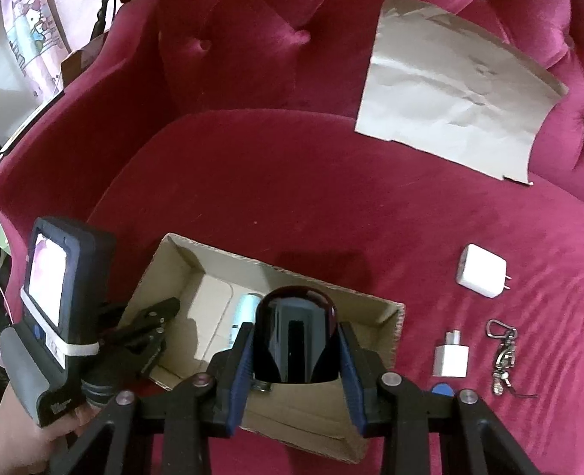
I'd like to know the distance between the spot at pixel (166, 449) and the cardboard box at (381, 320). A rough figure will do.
20cm.
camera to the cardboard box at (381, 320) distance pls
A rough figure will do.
21cm.
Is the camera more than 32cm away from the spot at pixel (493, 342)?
No.
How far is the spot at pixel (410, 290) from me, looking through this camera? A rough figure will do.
24cm.
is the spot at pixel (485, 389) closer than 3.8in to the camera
No.
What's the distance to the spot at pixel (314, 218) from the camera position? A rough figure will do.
30cm.
